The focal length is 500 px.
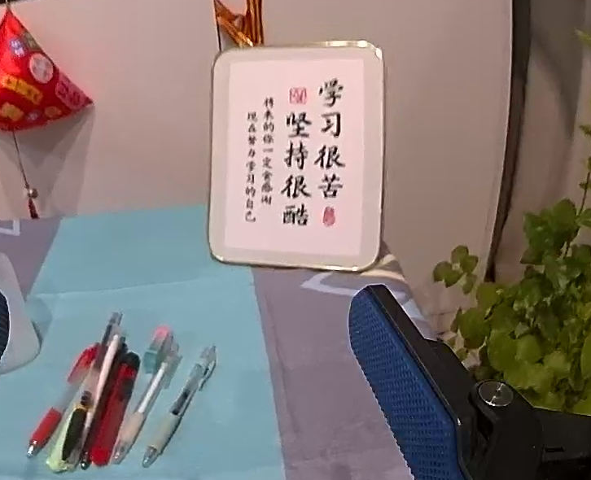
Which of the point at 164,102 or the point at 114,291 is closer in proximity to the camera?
the point at 114,291

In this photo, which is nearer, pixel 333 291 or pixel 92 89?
pixel 333 291

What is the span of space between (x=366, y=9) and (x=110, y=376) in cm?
68.0

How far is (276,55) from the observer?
1.734 feet

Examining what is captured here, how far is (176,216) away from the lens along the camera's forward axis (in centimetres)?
66.4

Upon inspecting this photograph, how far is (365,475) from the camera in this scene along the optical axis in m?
0.336

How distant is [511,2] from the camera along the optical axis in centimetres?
79.4

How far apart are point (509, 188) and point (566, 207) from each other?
504mm

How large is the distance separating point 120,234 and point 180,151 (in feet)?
0.911

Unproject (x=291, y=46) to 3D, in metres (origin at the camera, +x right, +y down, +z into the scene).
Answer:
(0.000, -0.210, 0.525)

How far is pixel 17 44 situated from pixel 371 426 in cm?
71.6

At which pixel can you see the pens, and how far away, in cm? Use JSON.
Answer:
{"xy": [119, 392], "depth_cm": 39.3}

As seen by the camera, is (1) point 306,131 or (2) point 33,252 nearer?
(1) point 306,131

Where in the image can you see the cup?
[21,331]

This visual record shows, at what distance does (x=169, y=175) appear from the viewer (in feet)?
2.883

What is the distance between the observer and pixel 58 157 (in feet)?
2.721

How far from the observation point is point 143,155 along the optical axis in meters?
0.852

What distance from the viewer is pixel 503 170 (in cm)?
99.3

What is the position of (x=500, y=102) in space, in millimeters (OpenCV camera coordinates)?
(408, -245, 894)
